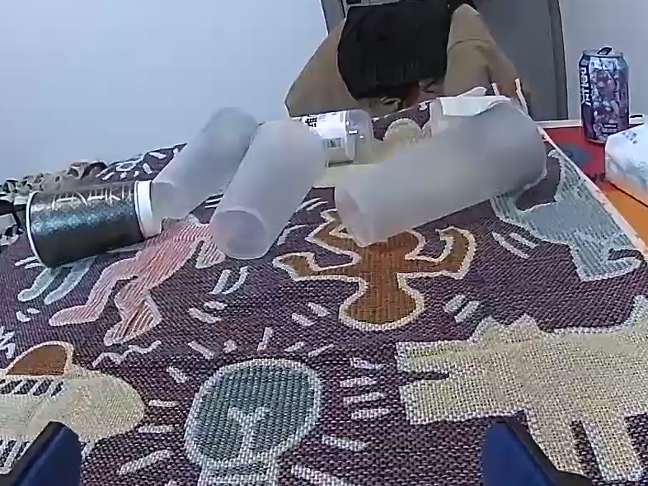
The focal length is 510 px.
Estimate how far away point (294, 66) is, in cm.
181.1
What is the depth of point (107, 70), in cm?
188.6
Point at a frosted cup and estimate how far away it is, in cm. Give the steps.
Location: (280, 167)
Opposite edges: (237, 170), (294, 209)
Apparent size = √((294 − 237)² + (209 − 170)²) = 69 px
Actual size ≈ 6.5 cm
Depth = focal length × actual size / apparent size = 510 × 6.5 / 69 = 48.0 cm
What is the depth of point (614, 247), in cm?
32.7
